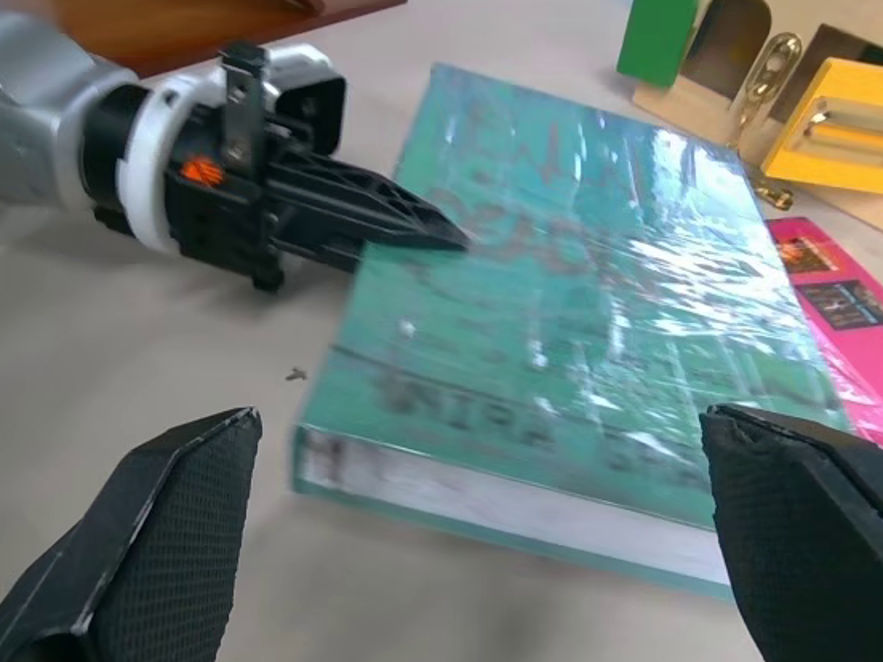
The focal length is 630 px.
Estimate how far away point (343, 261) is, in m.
0.23
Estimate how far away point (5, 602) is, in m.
0.06
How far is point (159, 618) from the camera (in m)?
0.07
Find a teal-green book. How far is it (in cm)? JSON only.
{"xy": [514, 389], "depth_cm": 16.2}
